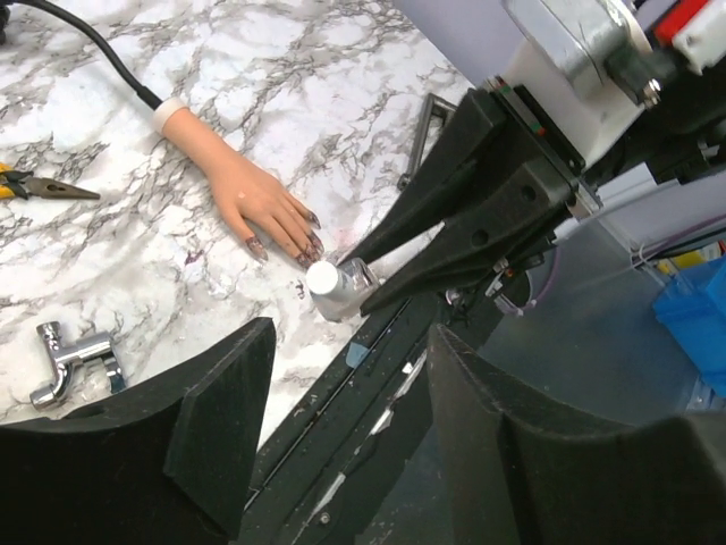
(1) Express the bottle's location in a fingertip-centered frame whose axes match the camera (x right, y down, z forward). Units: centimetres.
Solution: (-0.5, -1.3, 6.5)
